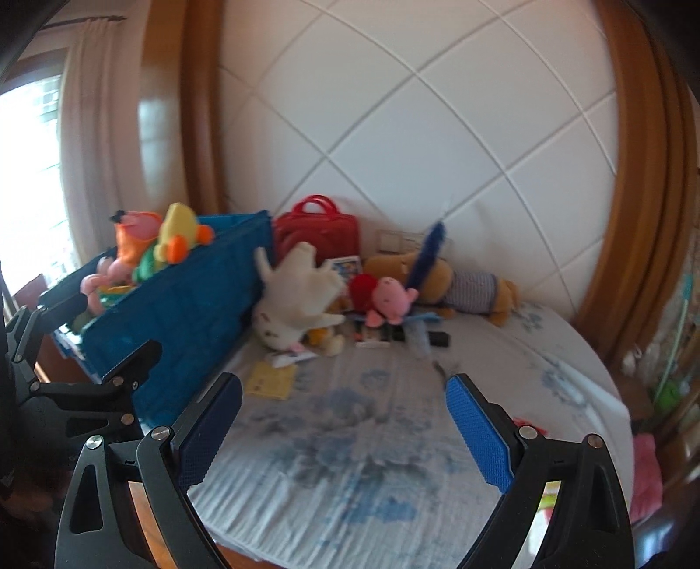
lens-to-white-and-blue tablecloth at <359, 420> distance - 493mm
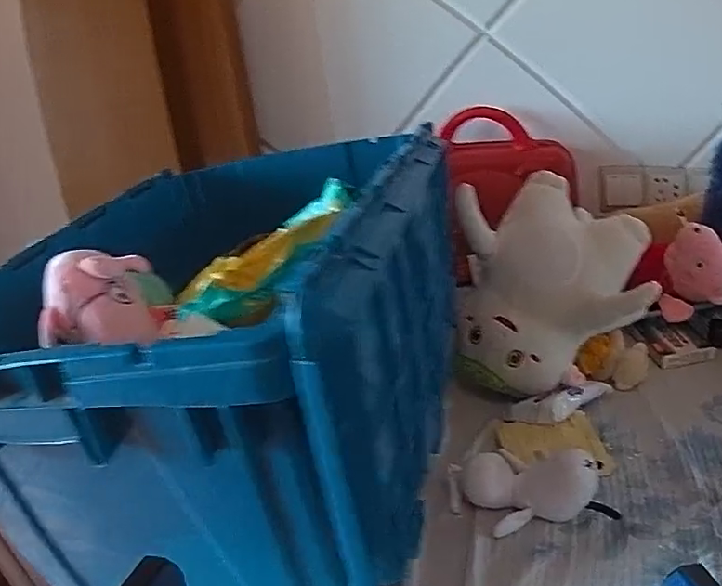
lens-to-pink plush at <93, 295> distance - 401mm
